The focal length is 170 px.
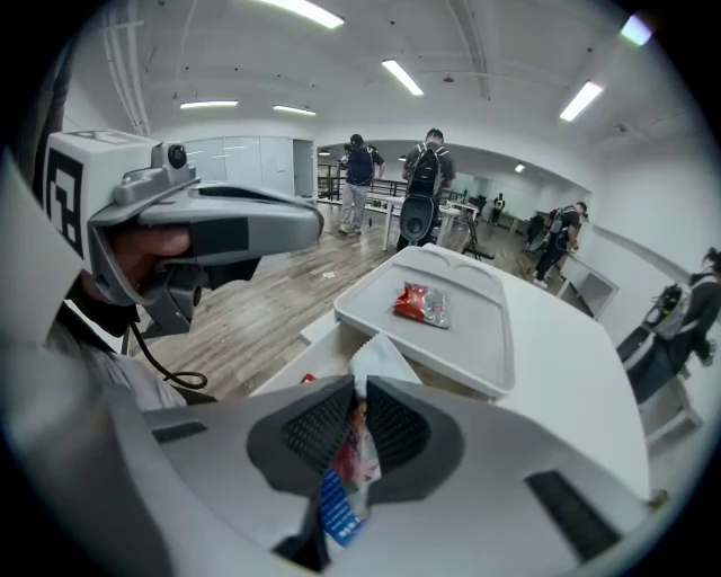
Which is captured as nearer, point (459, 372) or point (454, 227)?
point (459, 372)

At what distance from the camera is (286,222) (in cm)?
8.6

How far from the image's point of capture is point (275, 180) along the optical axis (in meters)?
4.048

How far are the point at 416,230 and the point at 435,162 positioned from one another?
0.652 metres

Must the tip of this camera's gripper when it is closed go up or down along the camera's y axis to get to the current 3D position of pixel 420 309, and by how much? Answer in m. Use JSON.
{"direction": "up", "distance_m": 0.032}

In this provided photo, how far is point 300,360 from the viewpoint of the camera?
0.454ft

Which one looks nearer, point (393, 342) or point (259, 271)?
point (393, 342)

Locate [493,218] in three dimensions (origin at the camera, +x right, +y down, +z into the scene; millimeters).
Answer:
(4234, -2321, 4426)

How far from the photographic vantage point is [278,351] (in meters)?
1.003

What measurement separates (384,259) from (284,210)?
7.100 ft

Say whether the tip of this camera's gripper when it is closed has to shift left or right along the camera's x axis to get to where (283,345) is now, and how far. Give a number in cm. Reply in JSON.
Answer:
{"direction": "left", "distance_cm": 52.3}

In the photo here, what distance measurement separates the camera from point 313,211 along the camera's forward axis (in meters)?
0.101

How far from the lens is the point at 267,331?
3.659ft

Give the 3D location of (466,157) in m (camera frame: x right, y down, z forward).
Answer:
(3.055, -3.893, 3.747)

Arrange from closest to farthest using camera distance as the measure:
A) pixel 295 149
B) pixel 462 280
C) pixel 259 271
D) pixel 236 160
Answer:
pixel 462 280 < pixel 259 271 < pixel 236 160 < pixel 295 149

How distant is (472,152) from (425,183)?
452.3cm

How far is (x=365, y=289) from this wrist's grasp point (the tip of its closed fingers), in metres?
0.114

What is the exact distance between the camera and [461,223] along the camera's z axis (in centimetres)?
463.5

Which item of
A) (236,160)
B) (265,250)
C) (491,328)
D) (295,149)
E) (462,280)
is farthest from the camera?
(295,149)

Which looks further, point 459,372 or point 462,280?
point 462,280

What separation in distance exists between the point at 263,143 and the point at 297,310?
197.09 inches

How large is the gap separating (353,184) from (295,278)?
172.1 centimetres

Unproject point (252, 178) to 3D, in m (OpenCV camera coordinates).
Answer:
(-2.899, -2.945, 3.547)

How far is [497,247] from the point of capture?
10.752 ft

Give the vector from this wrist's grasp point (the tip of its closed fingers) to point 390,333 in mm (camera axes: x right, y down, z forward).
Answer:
(33, -13, 47)

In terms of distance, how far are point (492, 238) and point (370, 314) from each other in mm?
5248

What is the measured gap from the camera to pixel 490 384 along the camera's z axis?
0.107 meters
